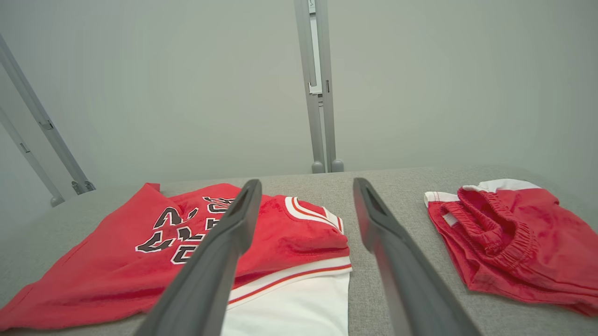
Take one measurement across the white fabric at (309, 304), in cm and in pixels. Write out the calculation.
Real size: about 10.5 cm
Edge pixels: (241, 304), (347, 304)
Size in pixels = 347 - 241 = 106 px
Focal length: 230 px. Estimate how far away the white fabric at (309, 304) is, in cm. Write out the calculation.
Depth = focal length * real size / size in pixels = 230 * 10.5 / 106 = 22.8 cm
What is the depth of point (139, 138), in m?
0.822
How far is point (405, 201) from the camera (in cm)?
35.2
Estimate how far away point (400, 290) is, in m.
0.064
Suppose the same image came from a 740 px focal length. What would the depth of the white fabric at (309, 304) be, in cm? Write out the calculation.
Depth = focal length * real size / size in pixels = 740 * 10.5 / 106 = 73.3 cm
